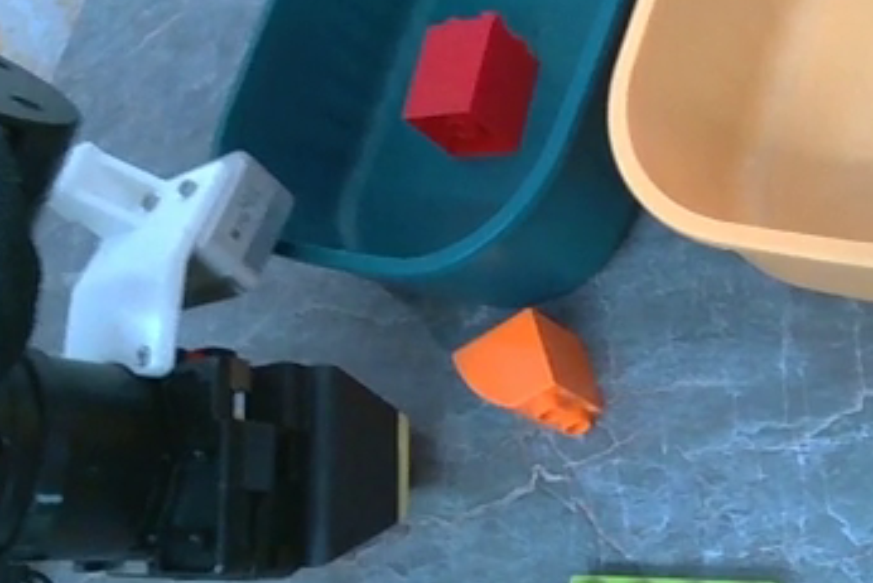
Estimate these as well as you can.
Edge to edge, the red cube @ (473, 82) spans 4.4 cm.
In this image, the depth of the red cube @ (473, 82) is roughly 34.7 cm.
